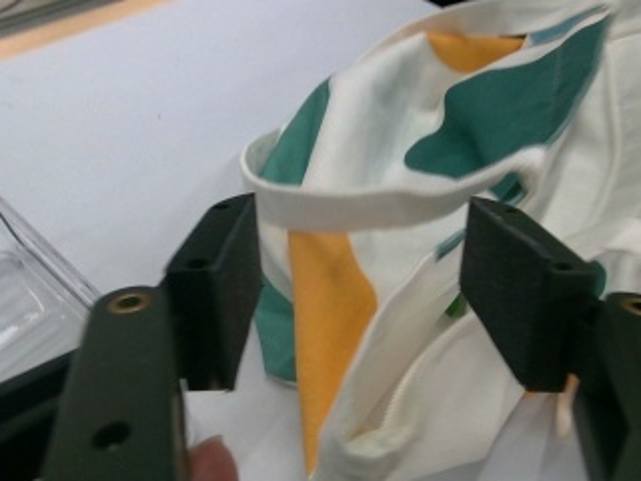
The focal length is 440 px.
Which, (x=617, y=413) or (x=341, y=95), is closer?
(x=617, y=413)

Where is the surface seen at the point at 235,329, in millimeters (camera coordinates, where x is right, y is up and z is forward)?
(-17, -18, 87)

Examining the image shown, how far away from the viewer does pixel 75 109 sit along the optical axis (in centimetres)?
31.9

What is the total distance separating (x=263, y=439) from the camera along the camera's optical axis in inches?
7.93

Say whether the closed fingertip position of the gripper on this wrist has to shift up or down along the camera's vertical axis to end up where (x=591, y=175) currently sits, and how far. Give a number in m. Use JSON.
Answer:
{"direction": "up", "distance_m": 0.029}

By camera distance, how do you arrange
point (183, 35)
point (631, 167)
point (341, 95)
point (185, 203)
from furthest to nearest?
point (183, 35), point (185, 203), point (341, 95), point (631, 167)

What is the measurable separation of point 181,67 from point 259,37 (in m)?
0.088

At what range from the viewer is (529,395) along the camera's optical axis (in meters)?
0.228

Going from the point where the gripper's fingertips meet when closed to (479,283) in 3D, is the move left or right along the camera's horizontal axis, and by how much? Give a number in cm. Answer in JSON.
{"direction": "right", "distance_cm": 2.9}

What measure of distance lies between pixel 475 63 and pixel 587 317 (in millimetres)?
290

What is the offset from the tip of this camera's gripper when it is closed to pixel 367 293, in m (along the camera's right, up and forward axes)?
(0.013, -0.028, 0.085)

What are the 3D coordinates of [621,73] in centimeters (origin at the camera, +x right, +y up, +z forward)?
(16.3, 9.1, 22.9)

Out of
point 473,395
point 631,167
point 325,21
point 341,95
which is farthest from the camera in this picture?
point 325,21

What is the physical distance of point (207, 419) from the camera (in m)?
0.203

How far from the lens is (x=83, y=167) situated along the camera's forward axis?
288mm

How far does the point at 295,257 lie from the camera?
0.629 ft

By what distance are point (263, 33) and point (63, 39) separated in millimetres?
171

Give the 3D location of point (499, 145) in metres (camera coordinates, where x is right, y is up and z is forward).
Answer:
(0.095, 0.050, 0.227)

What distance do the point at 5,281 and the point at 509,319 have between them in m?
0.250

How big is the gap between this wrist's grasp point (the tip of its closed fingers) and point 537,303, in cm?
4.6

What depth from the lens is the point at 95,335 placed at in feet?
0.222

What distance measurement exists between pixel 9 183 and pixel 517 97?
307mm

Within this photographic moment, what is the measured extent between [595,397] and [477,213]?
0.047 metres

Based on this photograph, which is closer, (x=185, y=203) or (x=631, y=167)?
(x=631, y=167)

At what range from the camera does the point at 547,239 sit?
8.5 centimetres

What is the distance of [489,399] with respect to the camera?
172mm

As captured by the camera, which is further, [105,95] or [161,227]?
[105,95]
